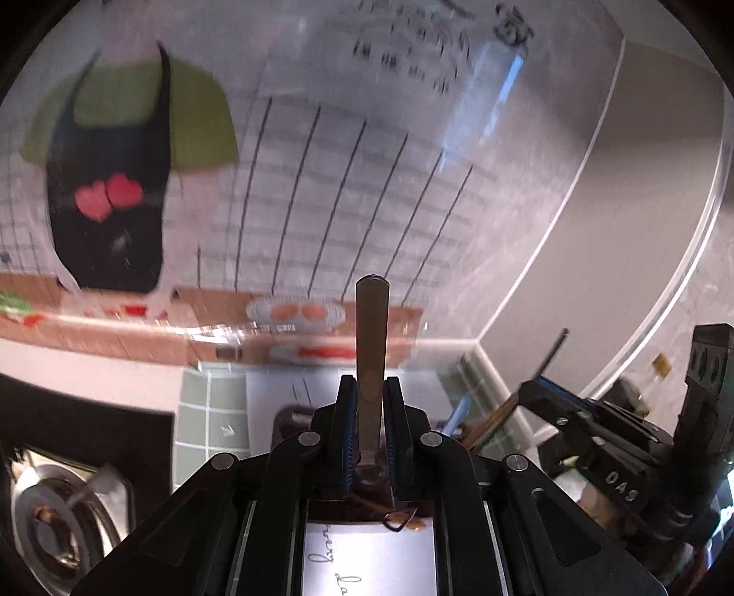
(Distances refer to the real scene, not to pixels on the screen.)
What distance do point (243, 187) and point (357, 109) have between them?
0.117 metres

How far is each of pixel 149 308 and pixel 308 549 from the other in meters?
0.308

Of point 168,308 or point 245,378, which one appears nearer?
point 168,308

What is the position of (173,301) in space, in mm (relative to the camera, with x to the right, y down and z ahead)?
(-213, -9, 256)

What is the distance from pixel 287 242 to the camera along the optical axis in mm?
259

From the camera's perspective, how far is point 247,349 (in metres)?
0.320

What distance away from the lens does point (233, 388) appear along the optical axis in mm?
310

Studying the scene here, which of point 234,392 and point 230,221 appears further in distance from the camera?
point 234,392

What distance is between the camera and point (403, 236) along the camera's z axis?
29.1 cm

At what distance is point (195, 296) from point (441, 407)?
0.368m

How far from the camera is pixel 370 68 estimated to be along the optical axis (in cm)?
16.7

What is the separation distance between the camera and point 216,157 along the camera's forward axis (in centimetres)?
18.4

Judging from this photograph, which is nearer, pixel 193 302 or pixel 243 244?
pixel 243 244

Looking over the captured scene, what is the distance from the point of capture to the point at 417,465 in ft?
0.239

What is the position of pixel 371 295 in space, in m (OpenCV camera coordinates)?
(0.001, -0.005, 0.096)

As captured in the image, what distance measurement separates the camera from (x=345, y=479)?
0.068 metres

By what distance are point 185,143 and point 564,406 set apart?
33.1 centimetres

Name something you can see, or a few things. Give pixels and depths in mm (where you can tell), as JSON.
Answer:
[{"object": "white sheet", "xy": [367, 559]}, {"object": "flat metal utensil handle", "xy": [373, 330], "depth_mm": 100}]
